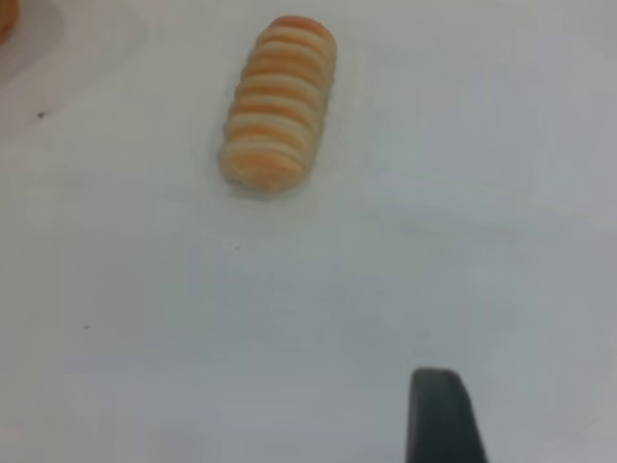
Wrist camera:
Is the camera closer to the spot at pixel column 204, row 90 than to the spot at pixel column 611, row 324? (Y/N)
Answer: N
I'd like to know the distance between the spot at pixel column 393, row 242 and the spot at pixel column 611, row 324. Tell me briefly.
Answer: The distance is about 14.1 cm.
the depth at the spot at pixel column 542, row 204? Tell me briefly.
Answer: Somewhere near 51.0 cm.
